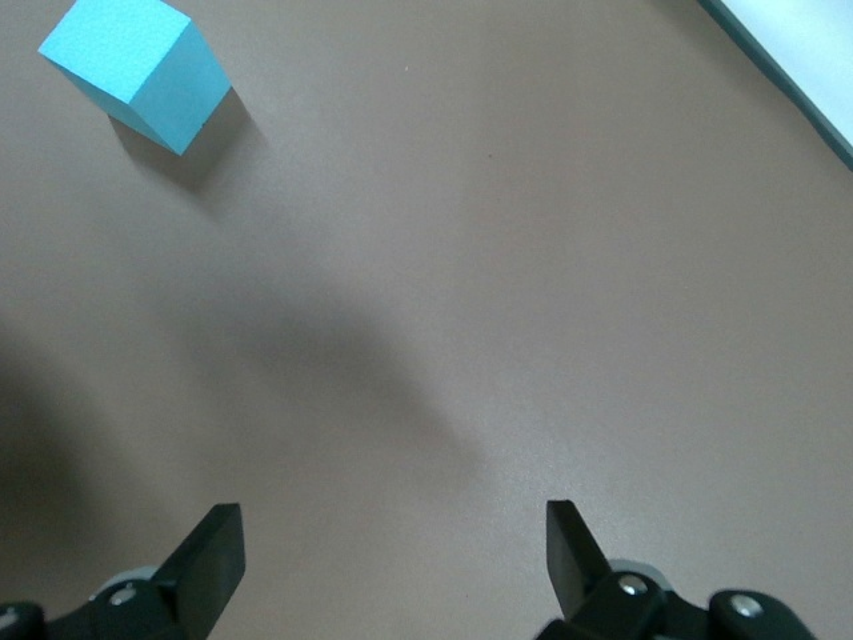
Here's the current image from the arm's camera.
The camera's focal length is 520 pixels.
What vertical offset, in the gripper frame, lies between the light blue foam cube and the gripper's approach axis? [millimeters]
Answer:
Shift 187 millimeters up to line up.
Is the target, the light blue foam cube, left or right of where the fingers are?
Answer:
The answer is left.
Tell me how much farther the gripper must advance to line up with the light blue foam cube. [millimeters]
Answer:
Approximately 132 millimeters.
